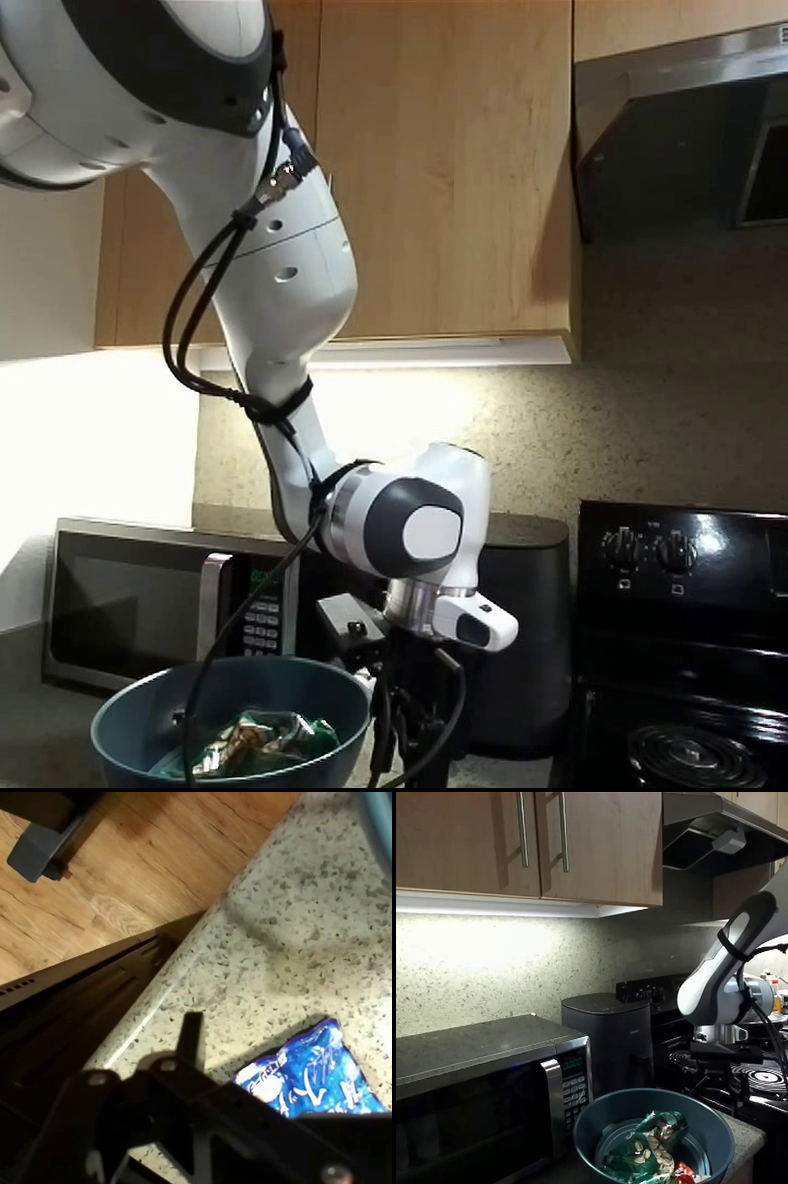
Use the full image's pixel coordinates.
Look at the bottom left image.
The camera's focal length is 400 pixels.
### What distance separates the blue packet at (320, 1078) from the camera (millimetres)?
Roughly 227 millimetres.

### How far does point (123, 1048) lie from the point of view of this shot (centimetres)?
24.6 centimetres, roughly.

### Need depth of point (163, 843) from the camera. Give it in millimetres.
1037 millimetres from the camera.

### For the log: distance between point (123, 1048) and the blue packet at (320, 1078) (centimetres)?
My estimate is 11.8 centimetres.

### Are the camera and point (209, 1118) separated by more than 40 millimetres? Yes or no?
yes

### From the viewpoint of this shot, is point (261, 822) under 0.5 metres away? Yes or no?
no

